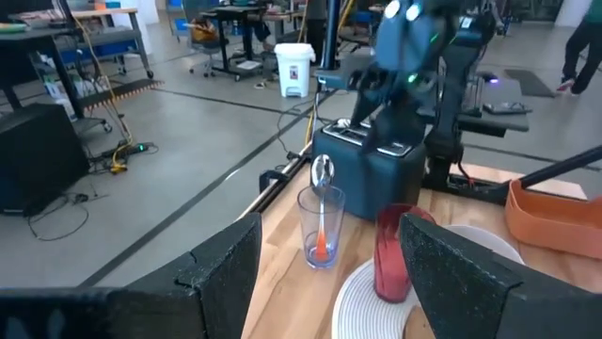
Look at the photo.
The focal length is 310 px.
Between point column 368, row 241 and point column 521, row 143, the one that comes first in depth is point column 368, row 241.
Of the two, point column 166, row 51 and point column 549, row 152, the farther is point column 166, row 51.
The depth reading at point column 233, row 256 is 0.07 m.
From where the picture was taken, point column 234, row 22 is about 4.31 m away.
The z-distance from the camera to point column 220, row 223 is 1.91 m.
